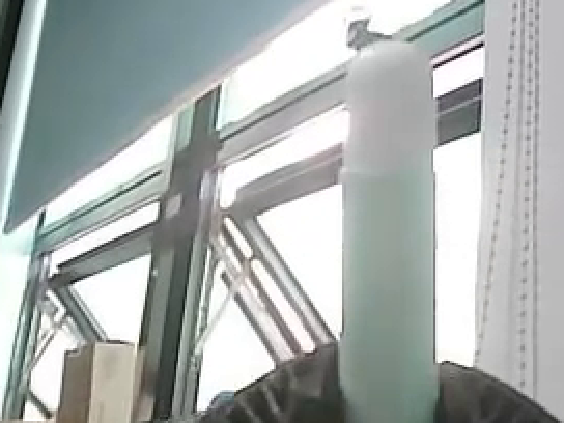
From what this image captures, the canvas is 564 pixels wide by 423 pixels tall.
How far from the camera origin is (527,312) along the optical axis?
748 millimetres

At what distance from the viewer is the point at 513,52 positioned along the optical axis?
0.836m

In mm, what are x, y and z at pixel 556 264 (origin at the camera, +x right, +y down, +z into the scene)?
(219, 43, 729)

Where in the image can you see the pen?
[390, 222]

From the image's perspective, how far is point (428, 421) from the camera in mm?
123

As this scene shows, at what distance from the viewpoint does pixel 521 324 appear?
75.0cm

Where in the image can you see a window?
(268, 245)

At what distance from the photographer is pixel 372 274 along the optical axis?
0.125 meters

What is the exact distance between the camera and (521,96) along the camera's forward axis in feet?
2.663

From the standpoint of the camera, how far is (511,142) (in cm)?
81.2

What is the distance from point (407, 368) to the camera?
4.86 inches
